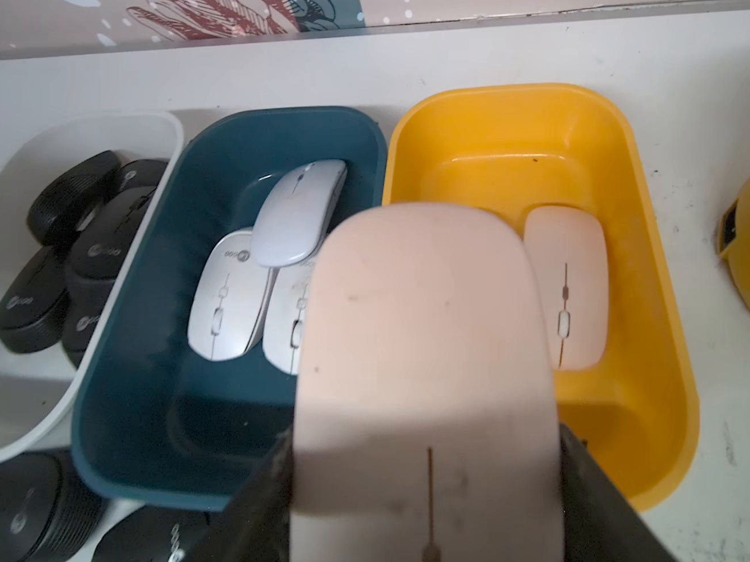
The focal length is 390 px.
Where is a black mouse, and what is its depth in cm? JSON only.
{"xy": [98, 253], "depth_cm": 27.0}
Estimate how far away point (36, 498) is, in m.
0.231
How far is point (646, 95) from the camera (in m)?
0.350
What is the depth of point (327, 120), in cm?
30.5
